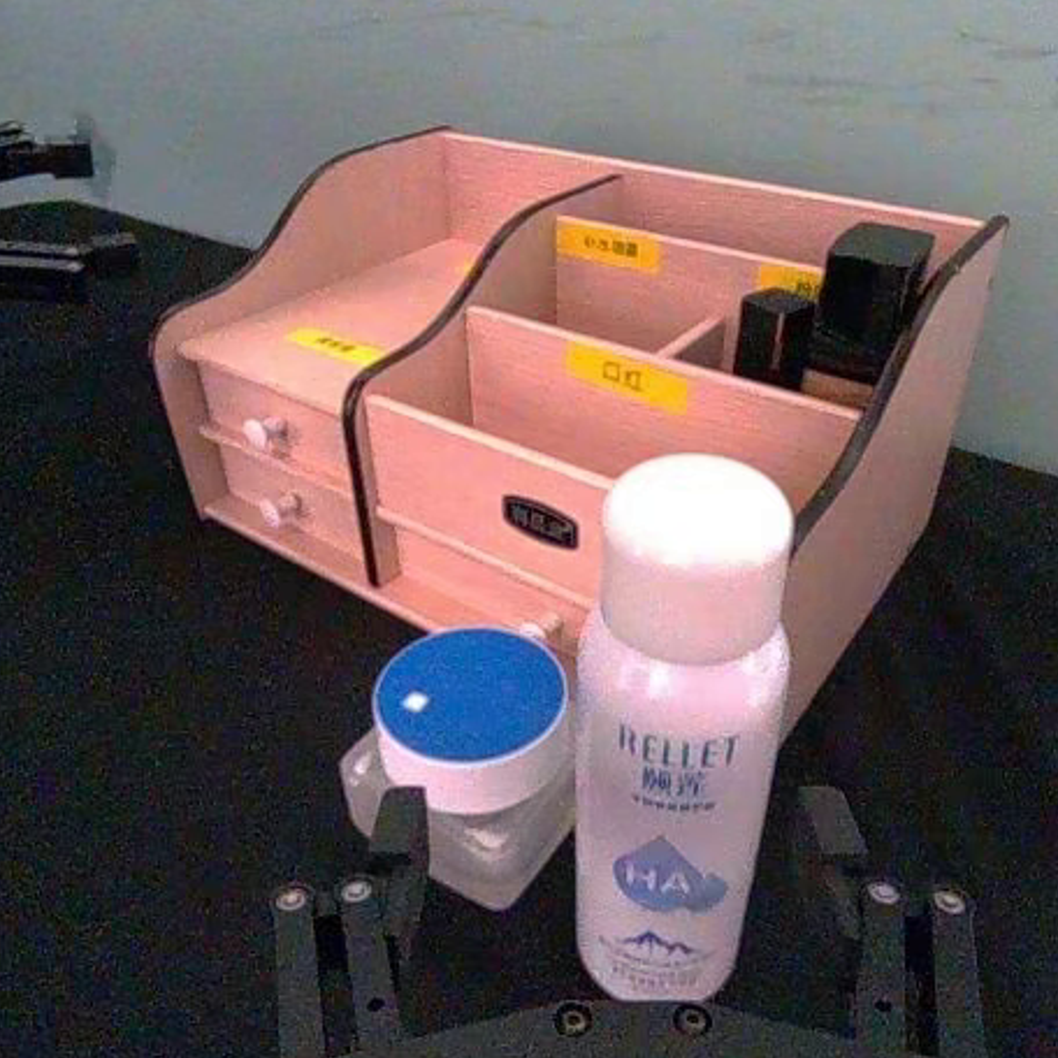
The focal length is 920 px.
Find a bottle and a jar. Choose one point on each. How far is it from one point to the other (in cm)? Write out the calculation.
Bottle: at (687, 736), depth ≈ 17.4 cm
Jar: at (467, 750), depth ≈ 23.5 cm
Offset in the image plane ≈ 5.2 cm
Depth offset = 23.5 - 17.4 = 6.1 cm
Total distance = sqrt(offset in the image plane^2 + depth offset^2) = sqrt(5.2^2 + 6.1^2) = 8.0 cm
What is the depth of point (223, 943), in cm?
25.2
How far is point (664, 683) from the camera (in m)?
0.172
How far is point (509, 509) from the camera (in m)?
0.305
